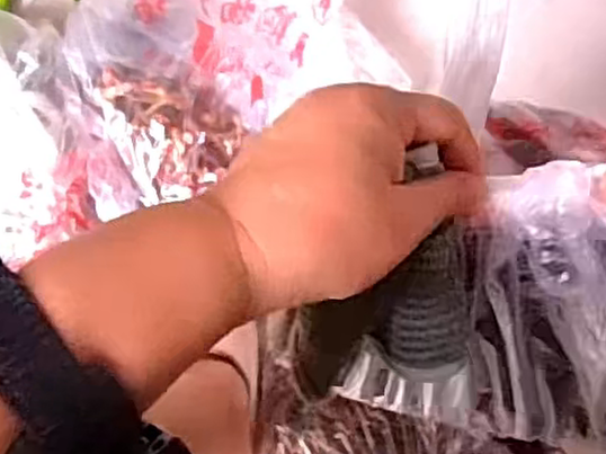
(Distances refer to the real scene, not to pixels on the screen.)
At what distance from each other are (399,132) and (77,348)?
5.07 inches

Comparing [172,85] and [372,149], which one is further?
[172,85]

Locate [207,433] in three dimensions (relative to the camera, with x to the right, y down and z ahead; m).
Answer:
(-0.067, 0.145, 0.554)

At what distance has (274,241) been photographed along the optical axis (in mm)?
244

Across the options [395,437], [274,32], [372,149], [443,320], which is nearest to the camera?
[372,149]

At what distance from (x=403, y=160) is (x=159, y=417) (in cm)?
30.0

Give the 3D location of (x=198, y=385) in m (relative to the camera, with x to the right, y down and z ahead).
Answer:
(-0.071, 0.108, 0.537)

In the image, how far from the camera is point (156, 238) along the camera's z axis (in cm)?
23.2

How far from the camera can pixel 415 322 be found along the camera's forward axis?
0.343 m

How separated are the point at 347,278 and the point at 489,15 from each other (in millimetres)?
148

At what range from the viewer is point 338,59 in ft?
2.104

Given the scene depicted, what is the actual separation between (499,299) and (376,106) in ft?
0.393

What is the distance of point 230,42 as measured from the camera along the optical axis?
2.077 feet

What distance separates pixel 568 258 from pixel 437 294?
5.8 centimetres

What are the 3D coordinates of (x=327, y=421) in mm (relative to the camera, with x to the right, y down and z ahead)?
(18, 145, 586)

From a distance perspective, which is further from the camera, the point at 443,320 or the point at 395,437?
the point at 395,437

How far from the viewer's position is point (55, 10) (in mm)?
714

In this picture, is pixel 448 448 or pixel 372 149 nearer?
pixel 372 149

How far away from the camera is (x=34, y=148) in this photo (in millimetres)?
598

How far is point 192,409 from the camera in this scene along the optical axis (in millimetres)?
533

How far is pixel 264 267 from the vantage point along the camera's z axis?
242 millimetres

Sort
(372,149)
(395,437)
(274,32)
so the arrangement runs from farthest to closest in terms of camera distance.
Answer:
(274,32) > (395,437) > (372,149)

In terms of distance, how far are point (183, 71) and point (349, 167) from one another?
389 mm
